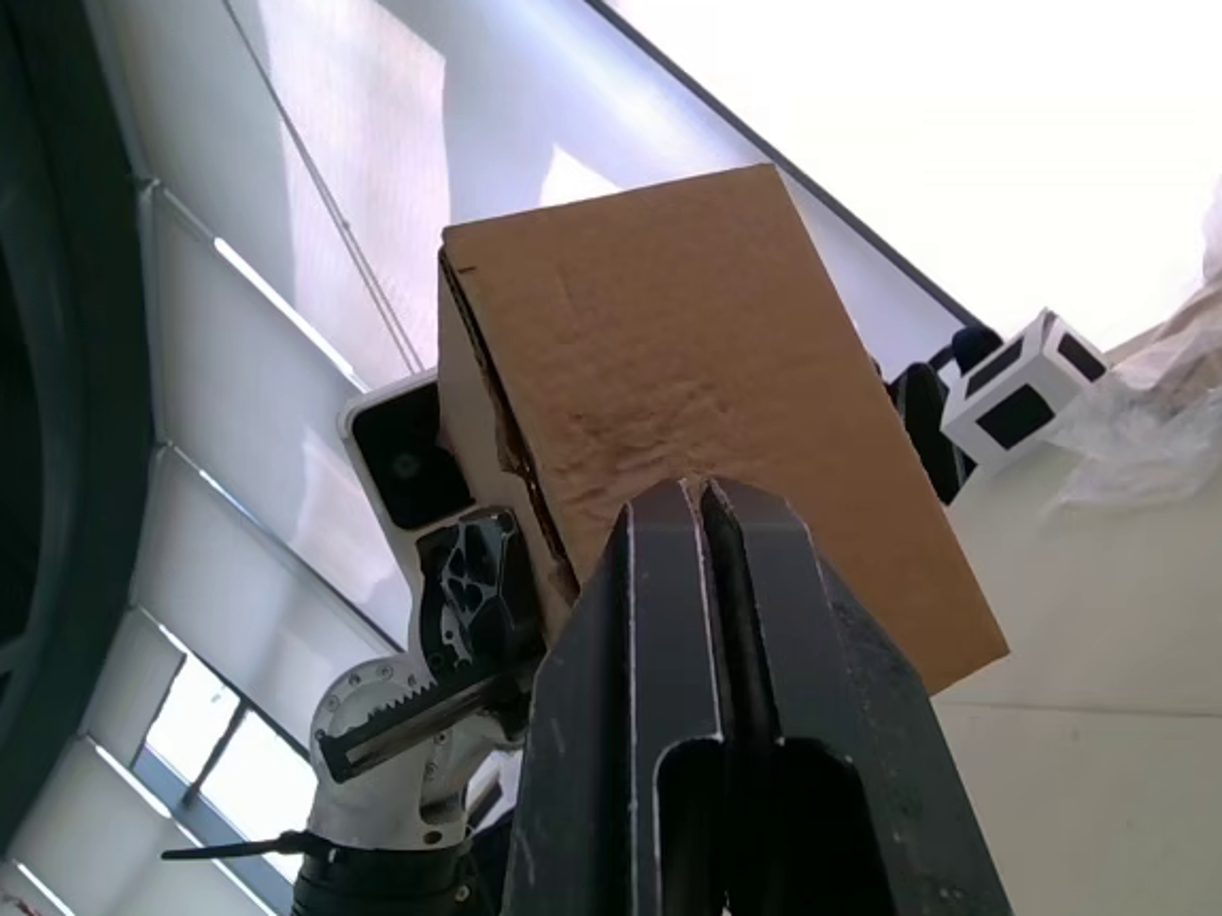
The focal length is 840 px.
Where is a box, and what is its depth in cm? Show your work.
Location: (997, 409)
Endpoints: (960, 450), (1074, 332)
Span in pixels = √((1074 - 960)² + (450 - 332)²) = 164 px
True span ≈ 12.9 cm
Depth = focal length × true span / span in pixels = 840 × 12.9 / 164 = 66.1 cm
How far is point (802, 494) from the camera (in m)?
0.13
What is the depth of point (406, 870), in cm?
30.1
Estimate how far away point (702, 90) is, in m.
1.06
